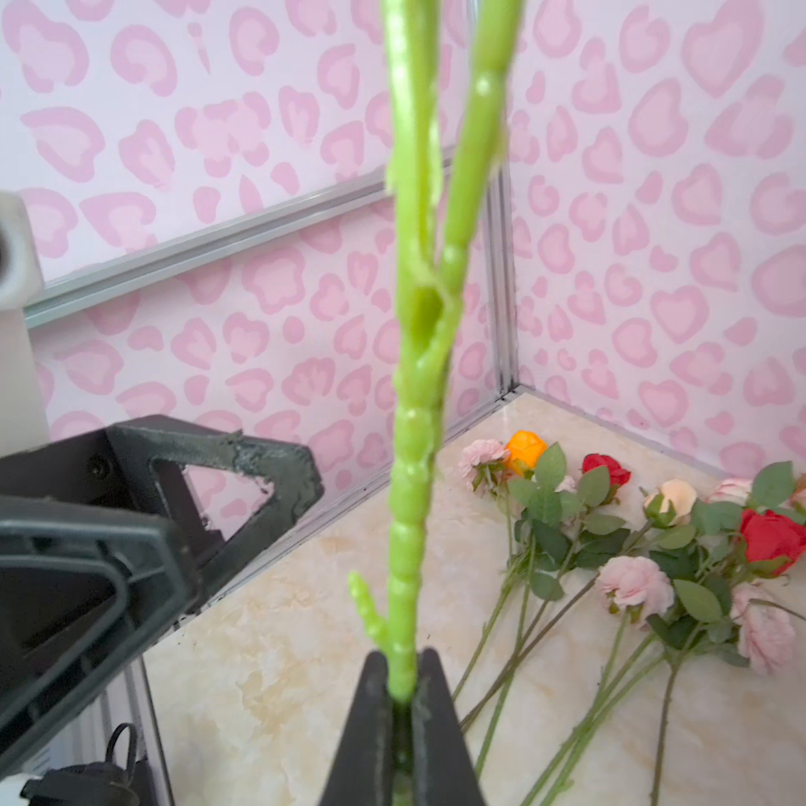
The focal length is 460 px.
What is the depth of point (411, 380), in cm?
6.1
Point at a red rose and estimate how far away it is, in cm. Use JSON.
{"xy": [774, 536], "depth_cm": 42.7}
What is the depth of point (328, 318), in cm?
67.5
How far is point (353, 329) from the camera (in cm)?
70.3
